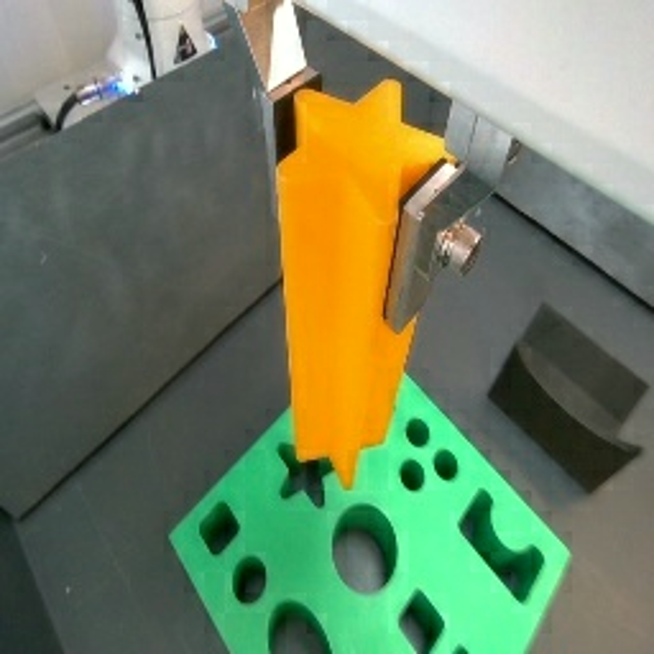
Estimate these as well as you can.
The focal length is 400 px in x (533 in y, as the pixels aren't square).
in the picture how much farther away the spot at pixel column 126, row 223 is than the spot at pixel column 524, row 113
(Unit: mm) 334 mm
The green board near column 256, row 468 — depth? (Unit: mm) 346 mm
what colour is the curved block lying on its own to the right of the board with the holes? dark grey or black
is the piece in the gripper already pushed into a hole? no, it's still held above the board
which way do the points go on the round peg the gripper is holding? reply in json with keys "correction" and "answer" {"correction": "the held piece isn't round, it's star-shaped", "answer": "its points stick outwards around the sides"}
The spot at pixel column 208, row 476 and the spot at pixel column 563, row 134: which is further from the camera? The spot at pixel column 208, row 476
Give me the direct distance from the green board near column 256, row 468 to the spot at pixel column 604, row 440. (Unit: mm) 310 mm
